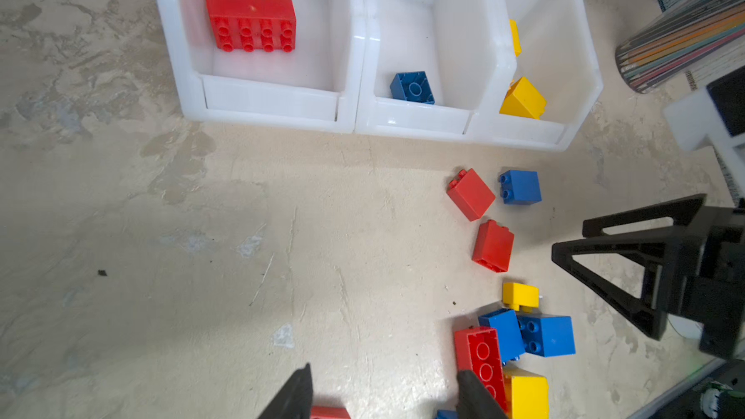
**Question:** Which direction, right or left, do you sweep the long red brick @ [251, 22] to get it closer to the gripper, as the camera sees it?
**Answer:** Right

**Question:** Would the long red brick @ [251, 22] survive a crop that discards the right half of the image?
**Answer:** Yes

